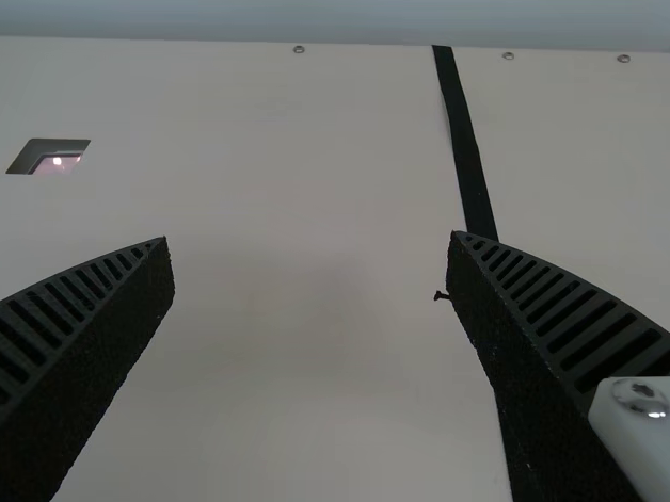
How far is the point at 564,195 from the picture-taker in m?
0.367

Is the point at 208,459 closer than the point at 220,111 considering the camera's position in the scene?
Yes

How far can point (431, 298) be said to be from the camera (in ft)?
1.001

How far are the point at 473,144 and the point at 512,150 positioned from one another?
0.038 metres

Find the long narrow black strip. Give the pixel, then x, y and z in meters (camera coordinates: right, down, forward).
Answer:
(464, 145), at (0.125, -0.102, 0.404)

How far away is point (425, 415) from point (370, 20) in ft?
1.585

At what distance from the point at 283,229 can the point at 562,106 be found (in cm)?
33.3

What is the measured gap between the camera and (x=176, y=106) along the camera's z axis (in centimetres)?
44.3

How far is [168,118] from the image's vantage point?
1.408ft

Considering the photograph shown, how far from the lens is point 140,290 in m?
0.103

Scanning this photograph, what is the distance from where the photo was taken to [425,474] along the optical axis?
0.237 metres

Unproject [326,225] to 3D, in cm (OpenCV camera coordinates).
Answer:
(-0.7, -2.1, 34.5)

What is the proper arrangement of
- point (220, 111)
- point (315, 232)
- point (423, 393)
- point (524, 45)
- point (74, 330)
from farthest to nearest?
point (524, 45)
point (220, 111)
point (315, 232)
point (423, 393)
point (74, 330)

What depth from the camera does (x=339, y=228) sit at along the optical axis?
1.128ft

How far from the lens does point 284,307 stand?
11.84 inches

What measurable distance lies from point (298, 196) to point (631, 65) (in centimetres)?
44.2

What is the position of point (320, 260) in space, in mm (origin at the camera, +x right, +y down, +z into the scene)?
(-11, 7, 325)

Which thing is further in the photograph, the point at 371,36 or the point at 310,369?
the point at 371,36
